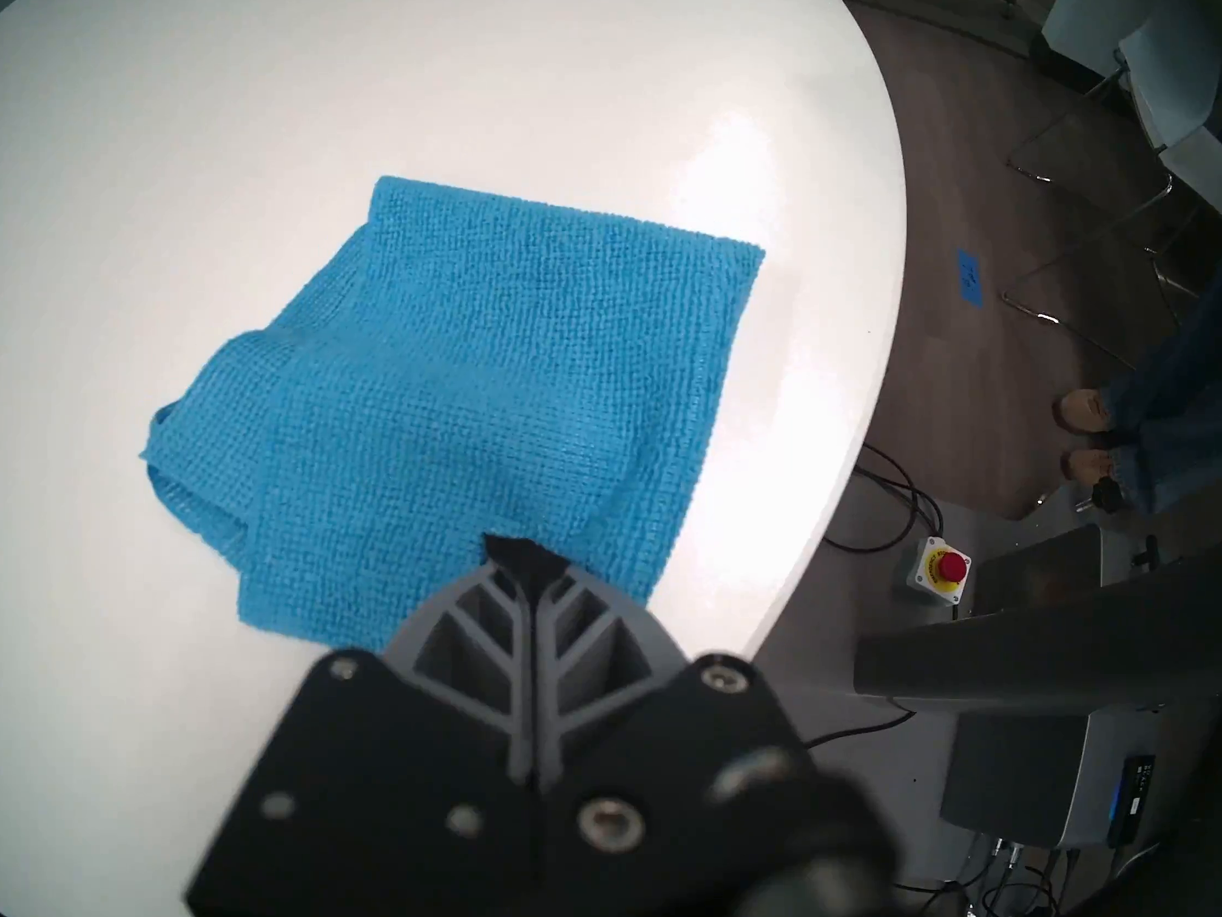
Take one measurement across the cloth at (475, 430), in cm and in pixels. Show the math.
Physical size ≈ 12.4 cm
Endpoints: (201, 373), (696, 477)
Size in pixels = √((696 − 201)² + (477 − 373)²) = 506 px
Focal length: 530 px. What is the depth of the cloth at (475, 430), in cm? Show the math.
Depth = focal length × physical size / size in pixels = 530 × 12.4 / 506 = 13.0 cm
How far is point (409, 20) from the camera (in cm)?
23.3
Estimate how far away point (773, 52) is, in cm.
20.6
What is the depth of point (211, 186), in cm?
19.4
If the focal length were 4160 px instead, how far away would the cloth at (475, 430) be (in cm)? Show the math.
Depth = focal length × physical size / size in pixels = 4160 × 12.4 / 506 = 101.9 cm
